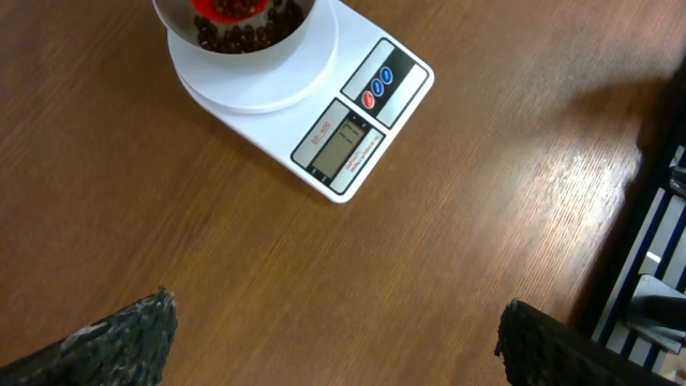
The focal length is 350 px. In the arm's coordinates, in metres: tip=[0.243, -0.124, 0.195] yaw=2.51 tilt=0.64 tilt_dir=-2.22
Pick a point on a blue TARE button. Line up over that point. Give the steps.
Blue TARE button: pixel (387, 74)
Spot straight below the gripper: (338, 278)
Error right in the image ≈ 0.042 m
Error up in the image ≈ 0.180 m
Image right, in the arm's axes = (cos(yaw), sin(yaw)) = (cos(2.51), sin(2.51)) = (-0.807, 0.590)
Image up, in the arm's axes = (-sin(yaw), cos(yaw)) = (-0.590, -0.807)
Move = error right * image right + error up * image up = 0.042 * (-0.807, 0.590) + 0.180 * (-0.590, -0.807) = (-0.140, -0.120) m
Target = tip + move = (0.243, -0.124) + (-0.140, -0.120) = (0.103, -0.244) m
Length of the move = sqrt((-0.140)^2 + (-0.120)^2) = 0.184 m
Lined up before moving (within 0.02 m)? 0.184 >= 0.02, so no
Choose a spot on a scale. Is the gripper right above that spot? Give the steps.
Scale: pixel (319, 106)
Spot straight below the gripper: (338, 278)
Error right in the image ≈ -0.017 m
Error up in the image ≈ 0.145 m
Image right, in the arm's axes = (cos(yaw), sin(yaw)) = (cos(2.51), sin(2.51)) = (-0.807, 0.590)
Image up, in the arm's axes = (-sin(yaw), cos(yaw)) = (-0.590, -0.807)
Move = error right * image right + error up * image up = -0.017 * (-0.807, 0.590) + 0.145 * (-0.590, -0.807) = (-0.072, -0.127) m
Target = tip + move = (0.243, -0.124) + (-0.072, -0.127) = (0.171, -0.251) m
Length of the move = sqrt((-0.072)^2 + (-0.127)^2) = 0.146 m
Lined up (within 0.02 m)? 0.146 >= 0.02, so no
